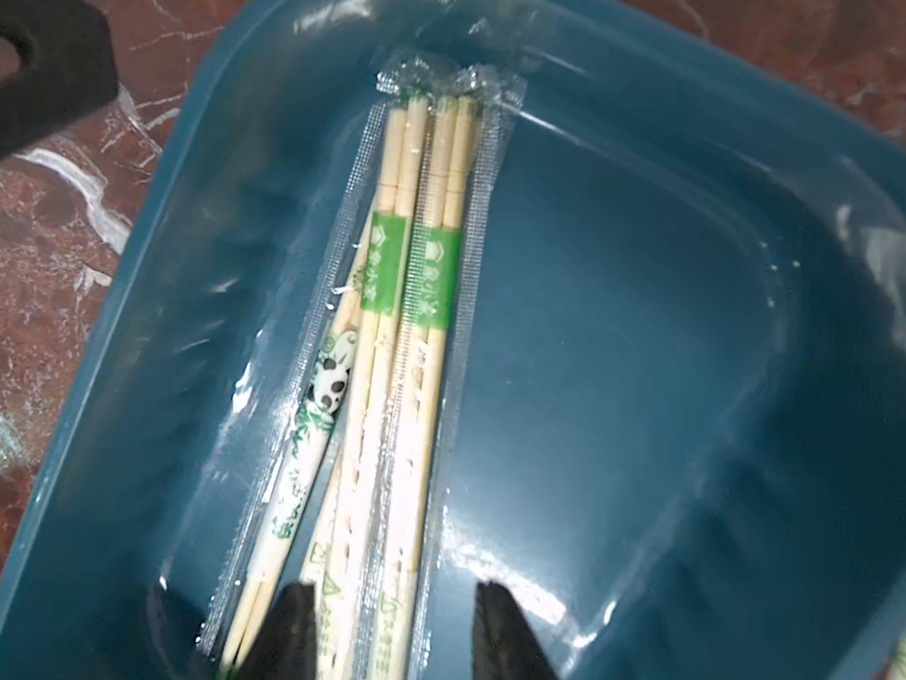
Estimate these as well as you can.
Taken left-right from the claw, the blue tray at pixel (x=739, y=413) is located 94 mm right.
